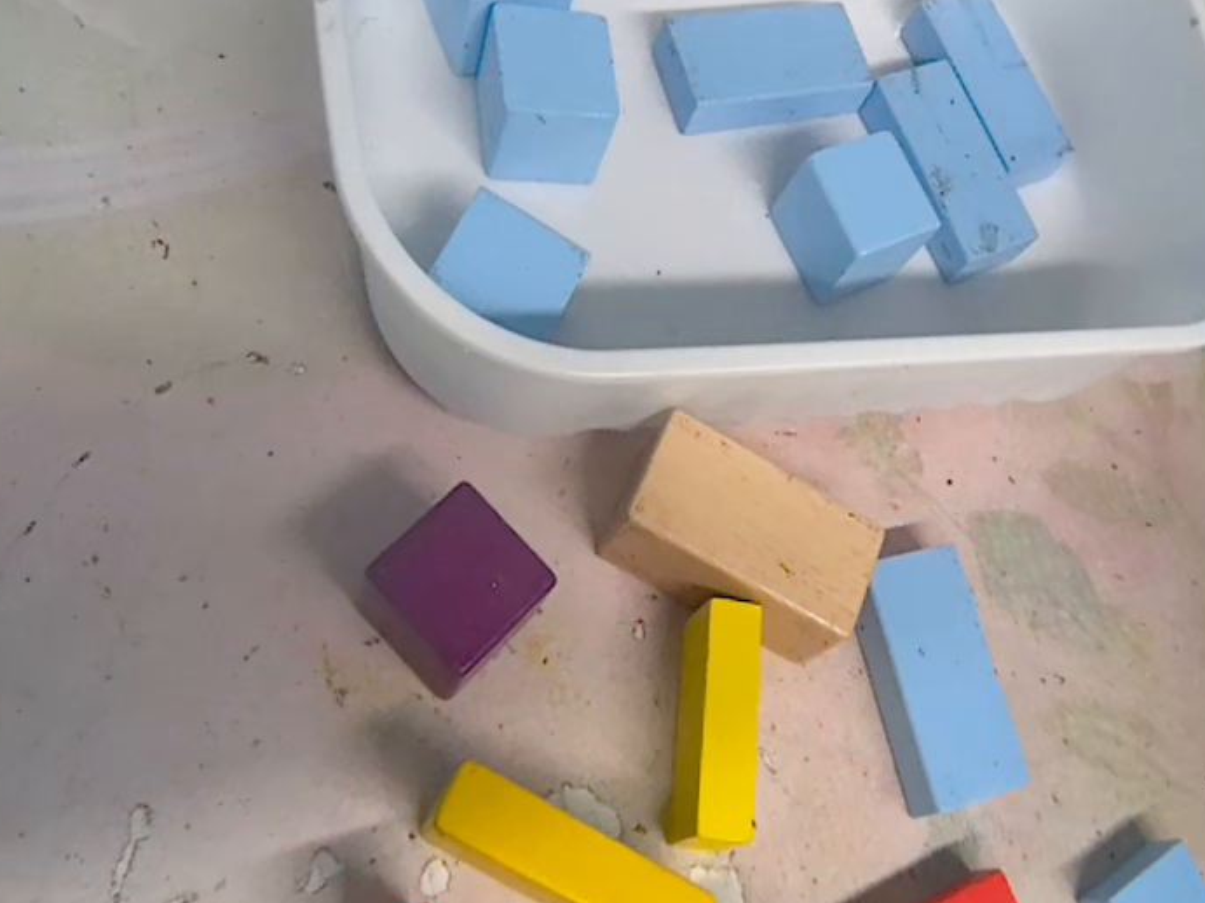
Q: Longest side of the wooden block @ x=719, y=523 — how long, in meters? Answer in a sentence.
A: I make the wooden block @ x=719, y=523 about 0.060 meters.
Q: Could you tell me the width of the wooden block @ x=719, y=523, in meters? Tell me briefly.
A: About 0.032 meters.
